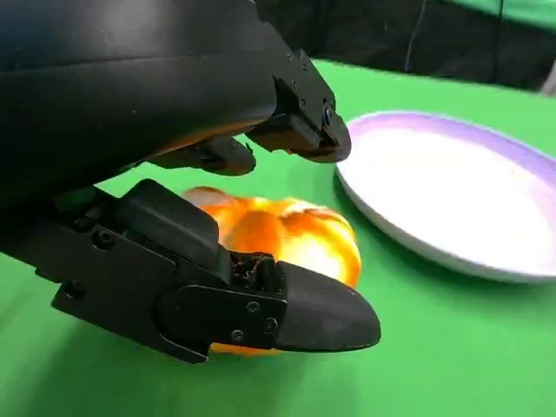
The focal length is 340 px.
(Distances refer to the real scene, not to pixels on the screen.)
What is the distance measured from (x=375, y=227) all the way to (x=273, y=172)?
0.087 metres

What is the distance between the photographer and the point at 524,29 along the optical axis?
2.604ft

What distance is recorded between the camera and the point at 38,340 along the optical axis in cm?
14.6

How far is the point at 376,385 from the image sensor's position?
14.8cm

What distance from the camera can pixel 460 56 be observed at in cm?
85.0

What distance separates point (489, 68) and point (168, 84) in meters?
1.019

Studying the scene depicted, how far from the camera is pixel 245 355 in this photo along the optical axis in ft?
0.496

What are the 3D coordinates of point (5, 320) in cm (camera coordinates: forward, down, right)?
(15.0, 4.9, -12.3)

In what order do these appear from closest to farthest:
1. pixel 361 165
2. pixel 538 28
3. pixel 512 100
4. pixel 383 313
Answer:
pixel 383 313
pixel 361 165
pixel 512 100
pixel 538 28

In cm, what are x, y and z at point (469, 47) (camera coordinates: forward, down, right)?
(83.5, -40.3, 46.1)

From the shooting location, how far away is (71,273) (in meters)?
0.075

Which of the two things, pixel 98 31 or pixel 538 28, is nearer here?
pixel 98 31

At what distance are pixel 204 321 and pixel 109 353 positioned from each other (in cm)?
8.9

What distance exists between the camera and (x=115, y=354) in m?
0.145

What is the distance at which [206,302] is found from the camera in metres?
0.083

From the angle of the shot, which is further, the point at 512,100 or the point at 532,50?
the point at 532,50

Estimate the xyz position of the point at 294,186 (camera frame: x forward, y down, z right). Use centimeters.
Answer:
(25.3, -1.7, 0.8)

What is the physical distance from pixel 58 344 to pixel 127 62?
13.8 centimetres

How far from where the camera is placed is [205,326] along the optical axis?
0.084 metres

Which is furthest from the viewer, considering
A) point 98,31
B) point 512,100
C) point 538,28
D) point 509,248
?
point 538,28

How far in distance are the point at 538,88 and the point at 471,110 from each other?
2.152 ft

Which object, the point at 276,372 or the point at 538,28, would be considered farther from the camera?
the point at 538,28

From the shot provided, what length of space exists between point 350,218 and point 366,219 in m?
0.011
